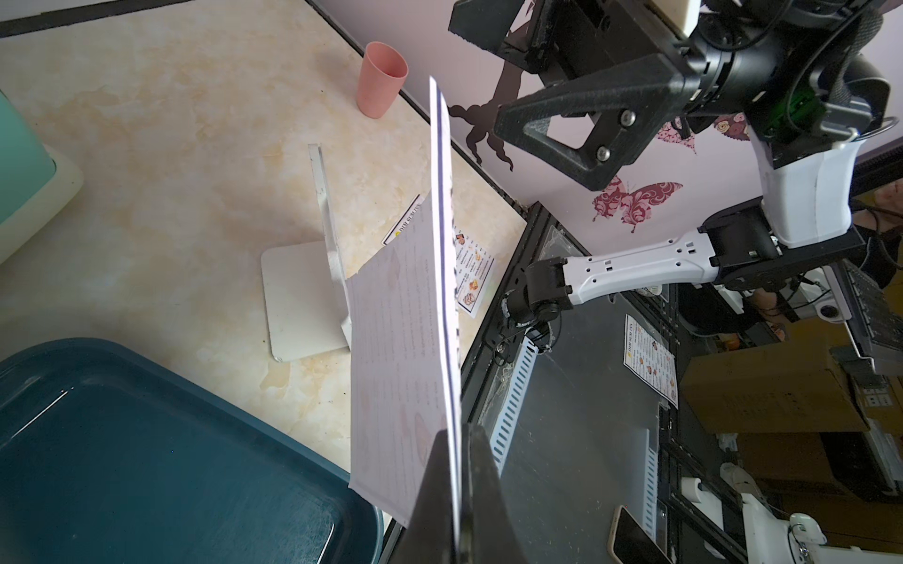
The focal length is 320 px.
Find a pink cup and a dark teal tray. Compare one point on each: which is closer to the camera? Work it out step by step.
Pink cup: pixel (384, 67), depth: about 59.3 cm
Dark teal tray: pixel (142, 473), depth: about 30.3 cm
Depths: 30.3 < 59.3
Closer: dark teal tray
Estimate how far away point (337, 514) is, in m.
0.37
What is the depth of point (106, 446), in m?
0.30
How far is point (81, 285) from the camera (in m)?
0.33
